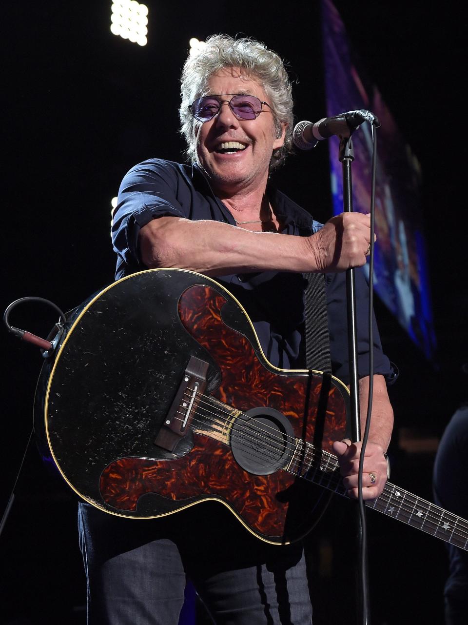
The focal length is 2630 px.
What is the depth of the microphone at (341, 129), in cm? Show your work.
Edge pixels: (292, 141), (375, 116)
Actual size across the view ≈ 14.6 cm
Size in pixels = √((375 − 292)² + (141 − 116)²) = 87 px
Distance from the camera = focal length × actual size ÷ size in pixels = 2630 × 14.6 ÷ 87 = 441.4 cm
